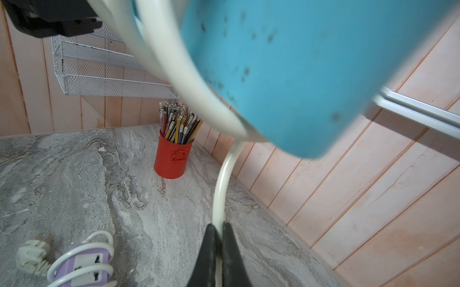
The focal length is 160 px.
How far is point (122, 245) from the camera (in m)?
0.30
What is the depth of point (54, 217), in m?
0.30
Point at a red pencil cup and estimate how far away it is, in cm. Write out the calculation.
Position in the image: (171, 157)
Opposite edges: (156, 153), (186, 161)
Span in the image = √((186 − 156)² + (161 − 153)²) = 31 px
True span ≈ 8.4 cm
Depth = focal length × true span ÷ span in the image = 160 × 8.4 ÷ 31 = 43.4 cm
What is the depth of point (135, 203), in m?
0.37
